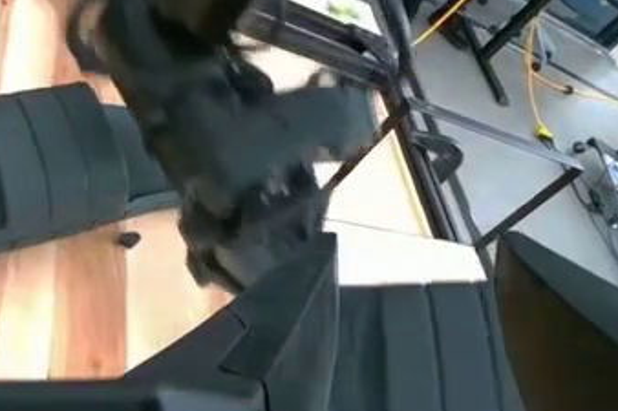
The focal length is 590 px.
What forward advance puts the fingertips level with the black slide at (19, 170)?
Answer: The black slide at (19, 170) is 8.4 inches ahead.
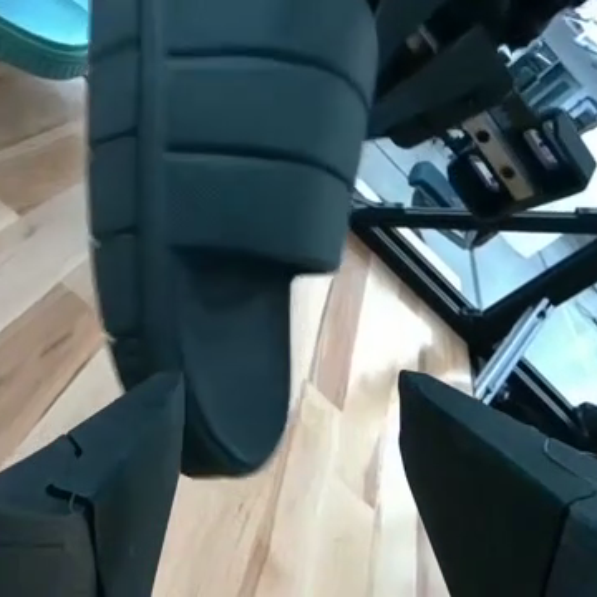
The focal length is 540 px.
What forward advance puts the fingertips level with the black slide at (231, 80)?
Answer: The black slide at (231, 80) is 1.3 inches ahead.
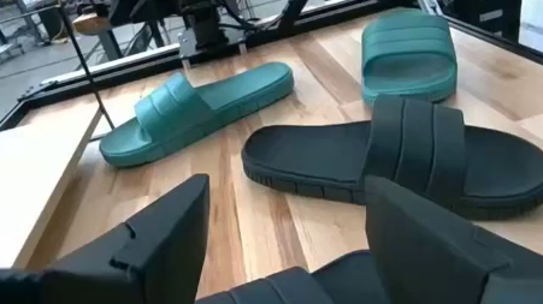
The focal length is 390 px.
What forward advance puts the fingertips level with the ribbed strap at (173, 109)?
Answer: The ribbed strap at (173, 109) is 13.1 inches ahead.
